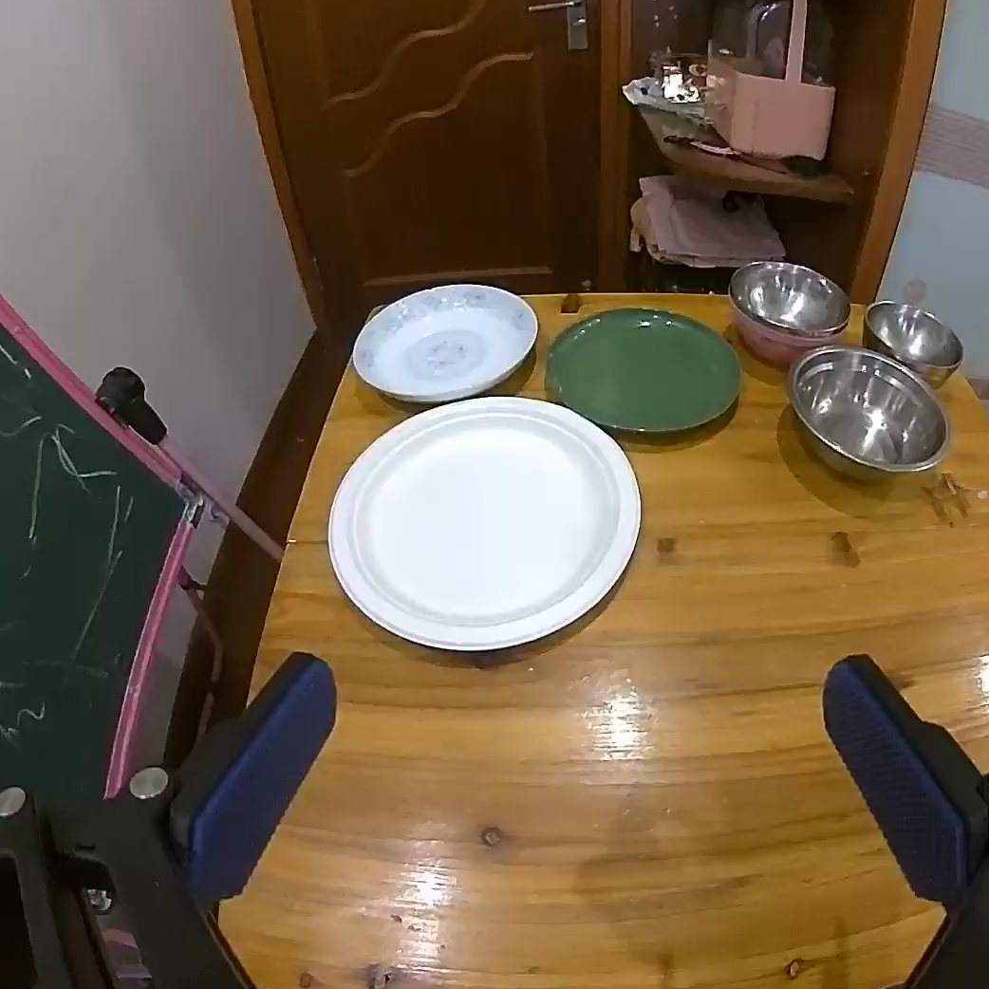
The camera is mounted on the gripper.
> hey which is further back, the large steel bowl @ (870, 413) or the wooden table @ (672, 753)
large steel bowl
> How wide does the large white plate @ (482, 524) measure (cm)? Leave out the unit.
22.8
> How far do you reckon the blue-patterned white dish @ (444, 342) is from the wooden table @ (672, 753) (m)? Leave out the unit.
0.431
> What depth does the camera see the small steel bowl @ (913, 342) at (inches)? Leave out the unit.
20.2
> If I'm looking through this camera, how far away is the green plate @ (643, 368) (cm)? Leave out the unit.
52.6
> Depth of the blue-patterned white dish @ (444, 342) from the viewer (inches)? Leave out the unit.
22.0
